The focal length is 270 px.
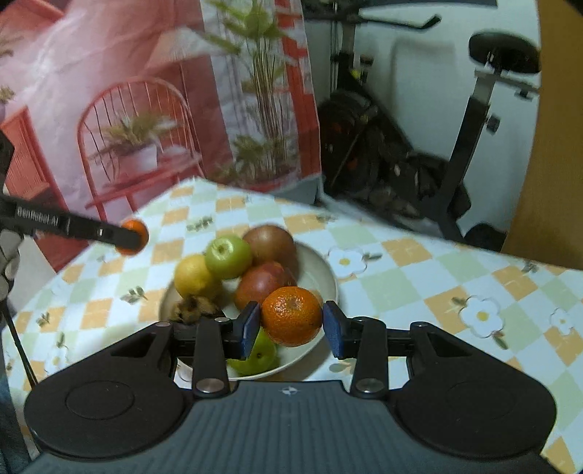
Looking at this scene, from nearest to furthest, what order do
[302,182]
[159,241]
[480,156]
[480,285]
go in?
[480,285] < [159,241] < [480,156] < [302,182]

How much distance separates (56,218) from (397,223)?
1.182m

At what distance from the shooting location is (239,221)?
0.434 metres

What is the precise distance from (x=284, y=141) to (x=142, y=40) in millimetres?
667

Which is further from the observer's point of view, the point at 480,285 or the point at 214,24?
the point at 214,24

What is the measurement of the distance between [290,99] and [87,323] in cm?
97.1

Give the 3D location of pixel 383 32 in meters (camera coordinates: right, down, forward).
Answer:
(0.421, -0.939, 0.906)

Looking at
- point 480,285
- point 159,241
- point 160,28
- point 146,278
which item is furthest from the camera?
point 160,28

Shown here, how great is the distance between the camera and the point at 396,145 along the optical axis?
2.547 ft

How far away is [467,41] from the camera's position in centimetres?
62.0

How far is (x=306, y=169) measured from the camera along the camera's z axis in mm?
1137

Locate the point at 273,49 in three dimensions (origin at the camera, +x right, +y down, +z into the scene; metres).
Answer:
(-0.060, -0.695, 0.807)

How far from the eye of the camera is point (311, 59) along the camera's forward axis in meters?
1.128

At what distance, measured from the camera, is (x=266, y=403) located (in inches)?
2.01

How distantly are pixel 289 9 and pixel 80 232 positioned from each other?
104.1 centimetres

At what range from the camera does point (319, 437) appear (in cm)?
4.1

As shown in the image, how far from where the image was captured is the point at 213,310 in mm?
227

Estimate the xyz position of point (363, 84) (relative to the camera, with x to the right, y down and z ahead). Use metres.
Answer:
(0.275, -0.586, 0.874)

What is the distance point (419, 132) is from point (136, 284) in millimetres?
1194

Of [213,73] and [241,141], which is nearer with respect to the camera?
[213,73]

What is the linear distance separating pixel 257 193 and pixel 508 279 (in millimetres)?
949

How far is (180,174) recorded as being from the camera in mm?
890

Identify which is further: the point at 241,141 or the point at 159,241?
the point at 241,141
